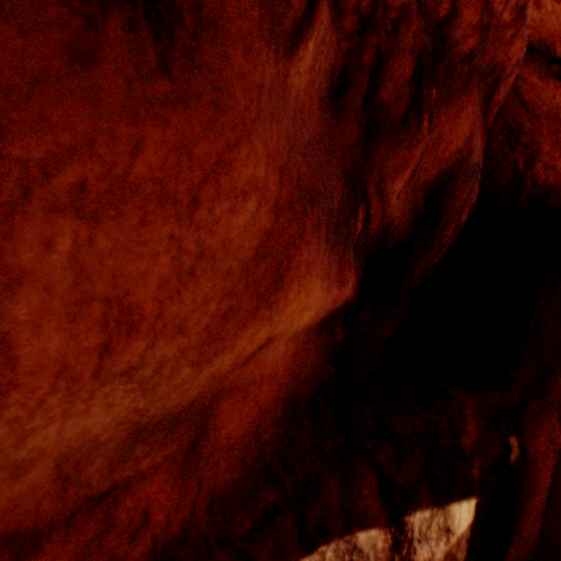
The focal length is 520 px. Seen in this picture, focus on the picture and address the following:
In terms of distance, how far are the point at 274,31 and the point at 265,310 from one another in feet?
4.89

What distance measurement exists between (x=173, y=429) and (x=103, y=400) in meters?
0.59

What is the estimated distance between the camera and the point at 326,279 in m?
3.38

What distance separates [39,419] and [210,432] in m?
1.05

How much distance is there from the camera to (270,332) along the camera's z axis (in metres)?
3.02

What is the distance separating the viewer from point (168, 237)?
7.38 ft

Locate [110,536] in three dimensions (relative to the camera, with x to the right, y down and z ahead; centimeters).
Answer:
(-82, 125, 262)

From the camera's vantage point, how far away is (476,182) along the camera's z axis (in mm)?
5865

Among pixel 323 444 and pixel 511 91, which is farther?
pixel 511 91

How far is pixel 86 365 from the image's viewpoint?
220cm

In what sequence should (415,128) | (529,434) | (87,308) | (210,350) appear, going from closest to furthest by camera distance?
(87,308) → (210,350) → (529,434) → (415,128)

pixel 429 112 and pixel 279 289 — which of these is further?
pixel 429 112

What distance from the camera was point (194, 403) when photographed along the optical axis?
2.89 meters

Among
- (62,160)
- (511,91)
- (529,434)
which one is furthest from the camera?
(511,91)

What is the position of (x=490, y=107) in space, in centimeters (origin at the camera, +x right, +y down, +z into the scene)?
(239, -196, 562)

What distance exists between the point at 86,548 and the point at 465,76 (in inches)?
191

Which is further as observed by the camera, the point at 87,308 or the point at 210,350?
the point at 210,350

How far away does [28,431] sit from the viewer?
2.21 meters

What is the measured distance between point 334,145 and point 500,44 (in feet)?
9.52

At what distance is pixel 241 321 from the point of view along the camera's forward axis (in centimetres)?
274

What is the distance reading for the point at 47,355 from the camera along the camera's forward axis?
2072mm

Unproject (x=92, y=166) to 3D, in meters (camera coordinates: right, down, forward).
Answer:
(-0.67, -0.41, 1.95)

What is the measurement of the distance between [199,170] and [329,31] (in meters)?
1.69
